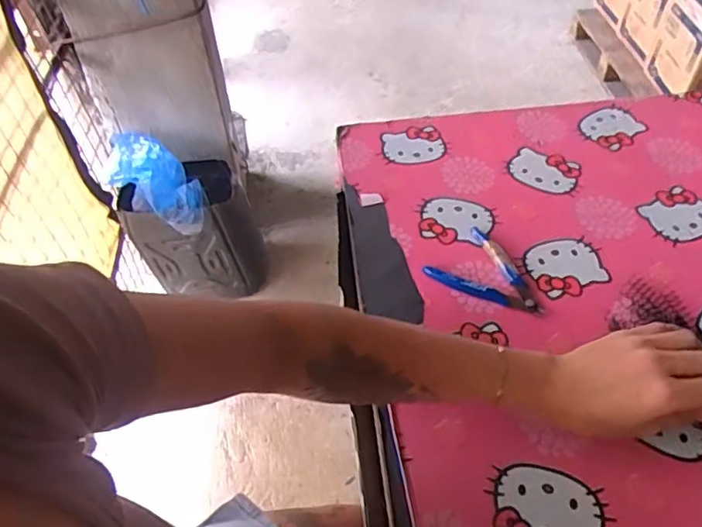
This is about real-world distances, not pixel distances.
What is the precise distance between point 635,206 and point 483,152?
0.187m

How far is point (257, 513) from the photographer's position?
0.706 metres

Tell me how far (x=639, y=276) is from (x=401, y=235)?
24.7 cm

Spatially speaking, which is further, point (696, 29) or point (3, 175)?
point (696, 29)

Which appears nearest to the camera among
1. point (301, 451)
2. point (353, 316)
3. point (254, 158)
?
point (353, 316)

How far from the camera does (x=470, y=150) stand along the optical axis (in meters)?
0.740

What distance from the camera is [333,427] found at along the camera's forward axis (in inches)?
57.11

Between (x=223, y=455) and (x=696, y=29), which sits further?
(x=696, y=29)

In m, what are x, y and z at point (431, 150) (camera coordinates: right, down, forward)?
(0.102, -0.142, 0.747)

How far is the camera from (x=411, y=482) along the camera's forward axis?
18.57 inches

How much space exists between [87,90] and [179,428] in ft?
2.937

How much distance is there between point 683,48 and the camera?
204.8 cm

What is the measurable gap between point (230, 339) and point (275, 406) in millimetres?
1121

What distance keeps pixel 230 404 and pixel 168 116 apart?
767mm

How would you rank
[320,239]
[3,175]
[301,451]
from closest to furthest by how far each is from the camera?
[3,175]
[301,451]
[320,239]

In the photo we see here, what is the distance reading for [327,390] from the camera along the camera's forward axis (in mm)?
457

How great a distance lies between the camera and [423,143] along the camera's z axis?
760mm

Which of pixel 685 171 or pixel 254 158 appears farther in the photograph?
pixel 254 158

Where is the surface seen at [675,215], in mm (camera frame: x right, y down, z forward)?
(364, -54, 663)

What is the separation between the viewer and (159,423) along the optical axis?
150.4 cm

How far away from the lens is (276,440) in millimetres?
1461

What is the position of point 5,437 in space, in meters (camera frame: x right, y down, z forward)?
(-0.135, 0.068, 0.231)

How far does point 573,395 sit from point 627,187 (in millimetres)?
352
